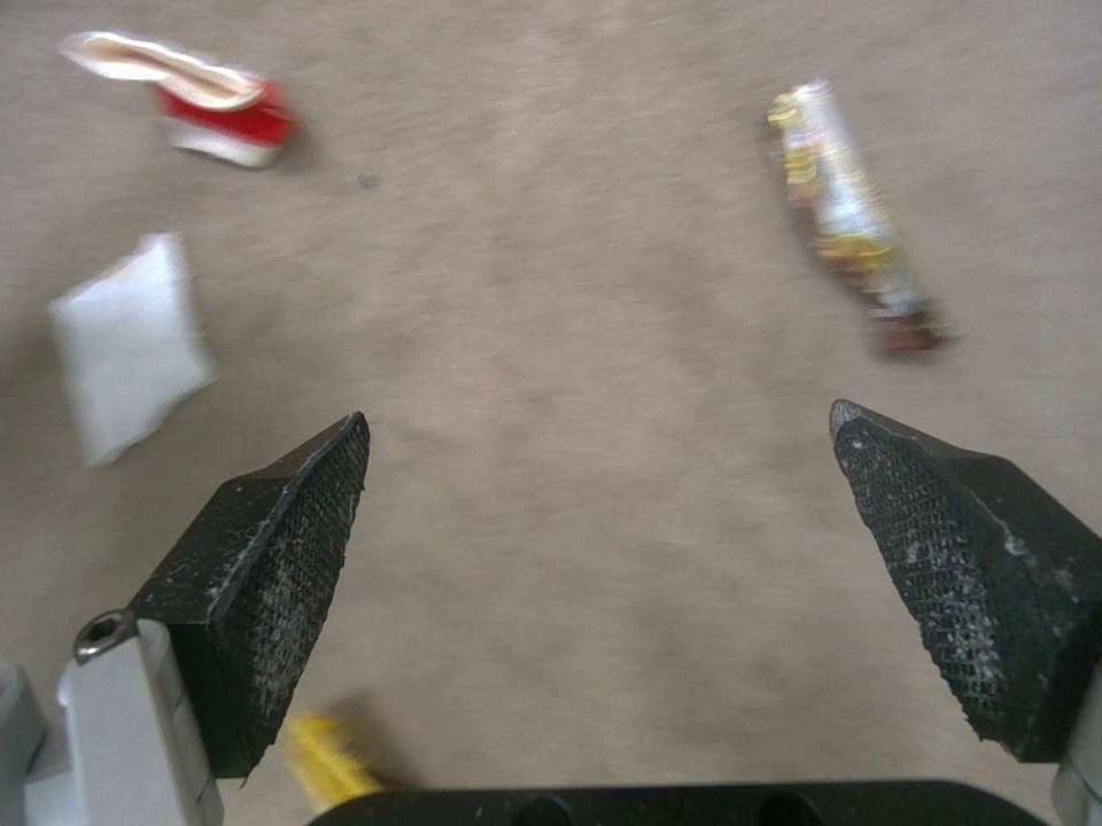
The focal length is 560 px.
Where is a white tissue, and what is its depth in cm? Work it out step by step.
Pixel: (136, 359)
Endpoints: (63, 366), (198, 331)
Span in pixels = √((198 − 63)² + (366 − 331)²) = 139 px
Real span ≈ 11.9 cm
Depth = focal length × real span / span in pixels = 560 × 11.9 / 139 = 47.9 cm
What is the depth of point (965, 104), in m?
0.465
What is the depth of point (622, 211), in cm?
45.9
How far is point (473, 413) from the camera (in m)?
0.417
